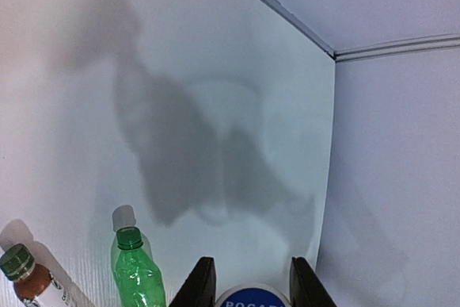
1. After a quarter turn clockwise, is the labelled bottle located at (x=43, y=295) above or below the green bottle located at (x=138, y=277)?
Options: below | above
above
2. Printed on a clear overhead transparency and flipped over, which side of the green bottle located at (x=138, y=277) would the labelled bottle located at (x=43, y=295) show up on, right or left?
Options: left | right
right
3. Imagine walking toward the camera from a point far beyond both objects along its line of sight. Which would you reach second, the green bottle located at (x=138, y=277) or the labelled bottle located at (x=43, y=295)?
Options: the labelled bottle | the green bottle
the labelled bottle
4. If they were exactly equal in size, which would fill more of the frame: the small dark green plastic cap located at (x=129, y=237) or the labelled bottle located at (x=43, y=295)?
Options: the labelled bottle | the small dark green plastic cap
the labelled bottle
